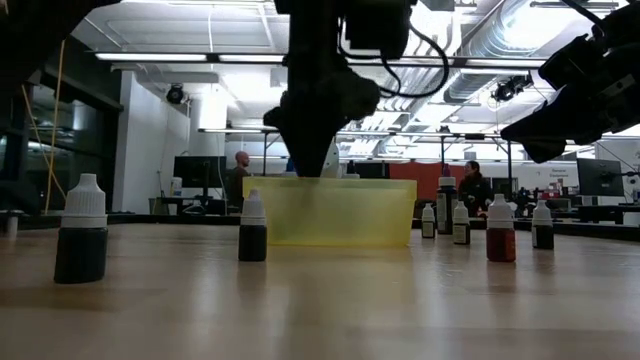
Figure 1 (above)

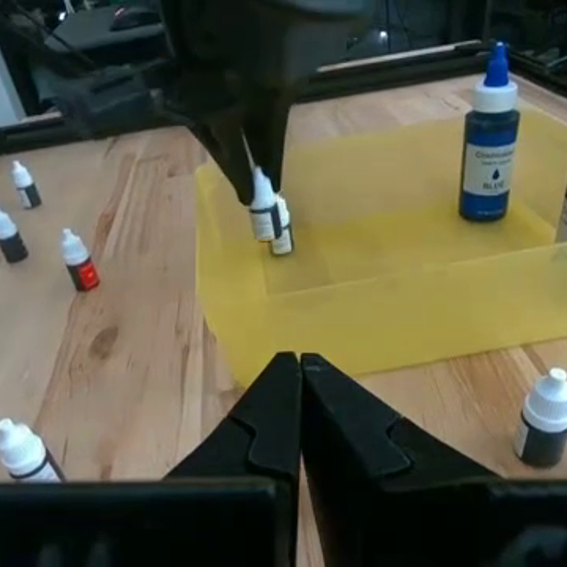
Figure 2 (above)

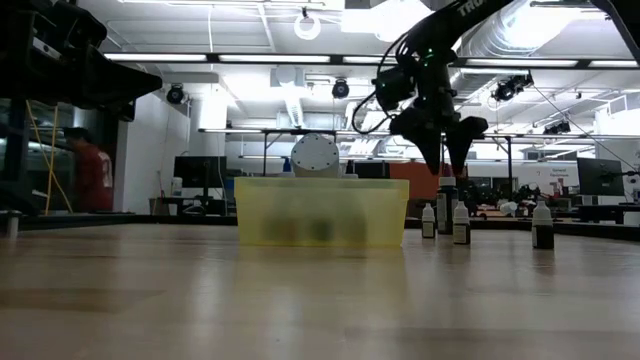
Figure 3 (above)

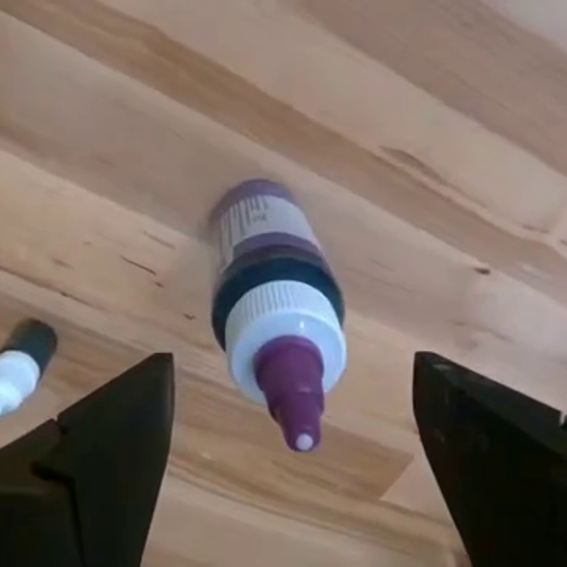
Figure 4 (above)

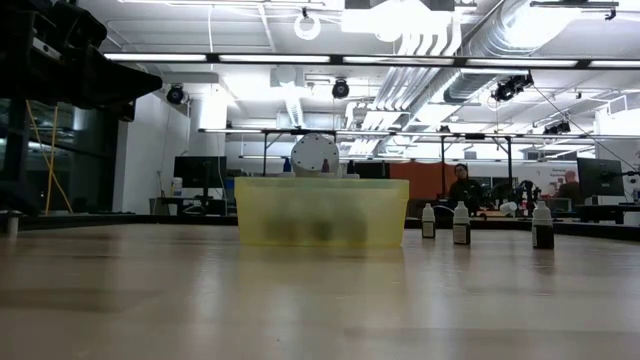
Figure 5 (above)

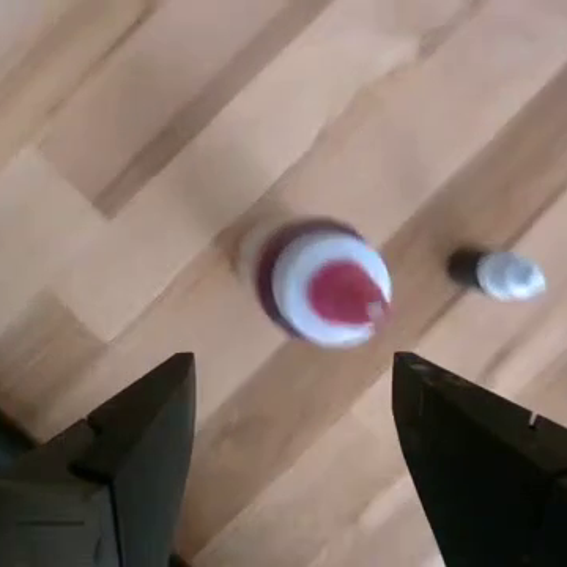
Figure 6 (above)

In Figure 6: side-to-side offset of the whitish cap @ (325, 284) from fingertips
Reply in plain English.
7 millimetres to the right to line up with the whitish cap @ (325, 284).
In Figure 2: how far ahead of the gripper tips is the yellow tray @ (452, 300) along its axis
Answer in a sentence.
That'd be 135 millimetres.
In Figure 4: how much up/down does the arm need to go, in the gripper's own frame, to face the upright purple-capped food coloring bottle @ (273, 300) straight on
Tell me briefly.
Target offset 14 millimetres up.
